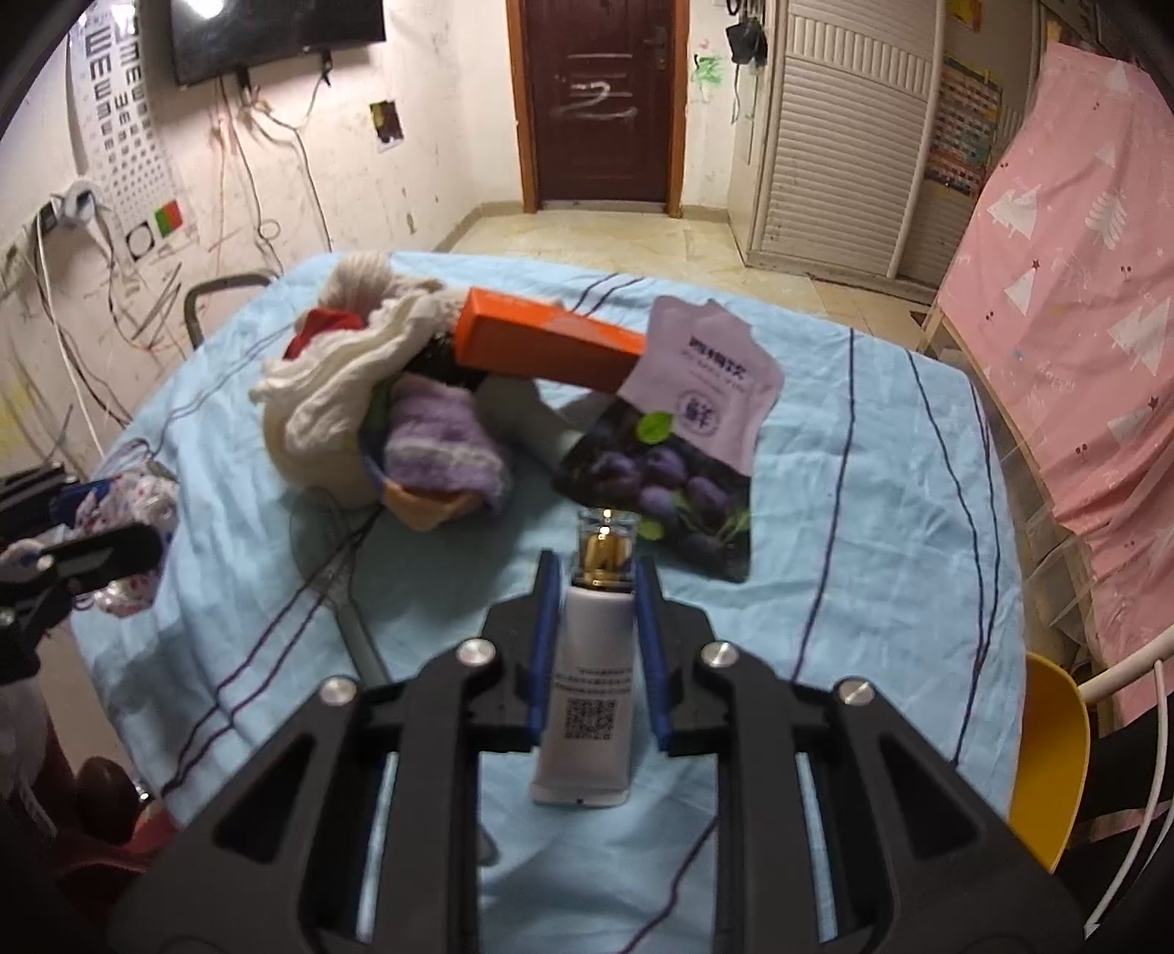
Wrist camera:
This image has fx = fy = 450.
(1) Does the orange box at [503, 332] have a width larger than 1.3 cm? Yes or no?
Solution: yes
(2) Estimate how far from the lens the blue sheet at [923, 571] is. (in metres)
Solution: around 0.146 m
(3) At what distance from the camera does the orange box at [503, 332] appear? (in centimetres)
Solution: around 16.0 cm
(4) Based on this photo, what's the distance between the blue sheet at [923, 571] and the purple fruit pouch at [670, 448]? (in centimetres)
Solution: around 12.0 cm
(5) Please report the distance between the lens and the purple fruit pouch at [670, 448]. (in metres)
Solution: around 0.175 m
